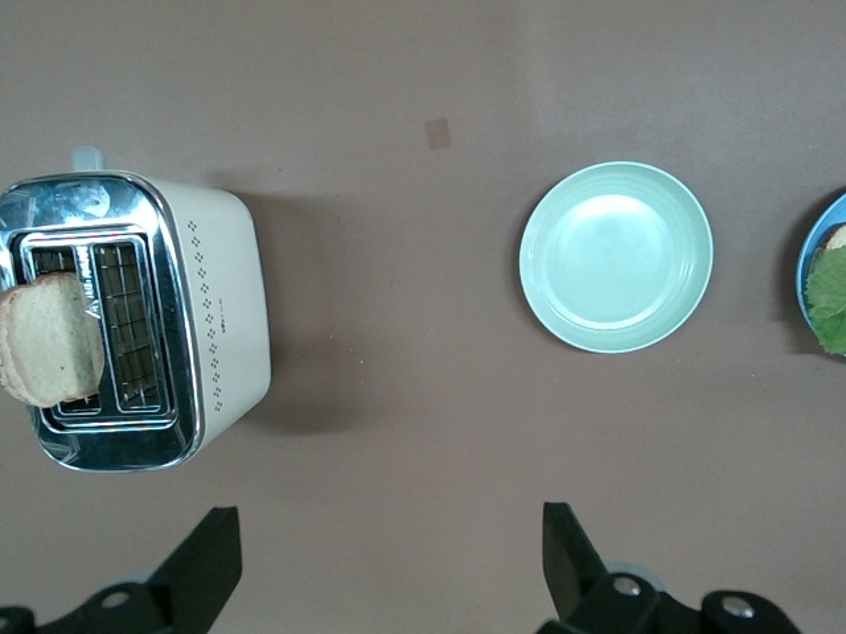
(1) Determine if the end effector, advanced 31 cm along its pointing direction, would still be short of the slice near (50, 342).
Solution: no
(2) Is moving up or moving down in the wrist cam view what aims the gripper at the slice near (50, 342)? Reply in plain English.
Solution: Move the hand up.
(3) Is the toaster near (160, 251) beyond where the jaws end up after a 60 cm advance along their pointing direction?
Solution: no
(4) From the wrist cam's point of view, where is the toaster relative to the gripper's aim, horizontally and vertically? Roughly is fine. Reply in plain English.
Solution: Move 20 cm left and 10 cm up to align with the toaster.
